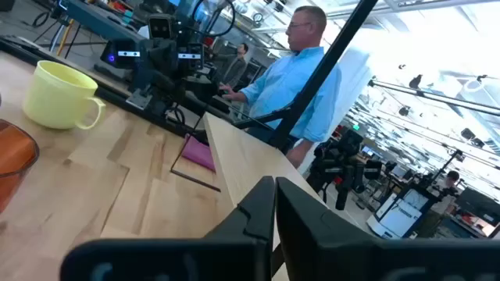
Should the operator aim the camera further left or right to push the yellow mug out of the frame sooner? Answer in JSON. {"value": "right"}
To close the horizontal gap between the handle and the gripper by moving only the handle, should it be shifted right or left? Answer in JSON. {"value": "right"}
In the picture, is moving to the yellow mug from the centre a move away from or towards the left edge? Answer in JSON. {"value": "towards"}
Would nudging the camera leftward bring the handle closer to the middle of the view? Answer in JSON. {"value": "yes"}
